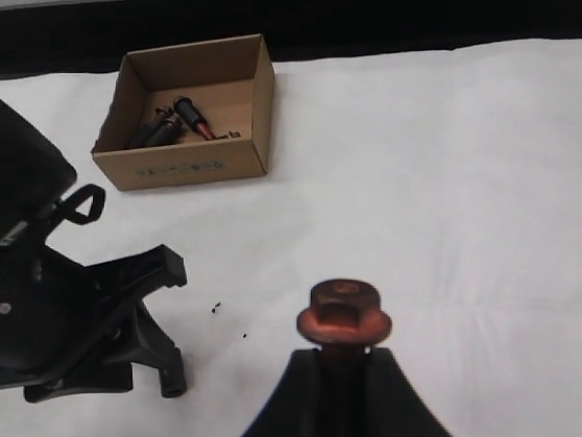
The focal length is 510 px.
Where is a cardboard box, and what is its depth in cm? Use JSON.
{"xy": [225, 75], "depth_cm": 55.4}
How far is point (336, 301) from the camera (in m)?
0.100
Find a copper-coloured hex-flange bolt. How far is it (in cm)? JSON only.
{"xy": [344, 320], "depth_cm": 10.1}
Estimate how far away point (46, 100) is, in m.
0.581
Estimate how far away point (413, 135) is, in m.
0.487
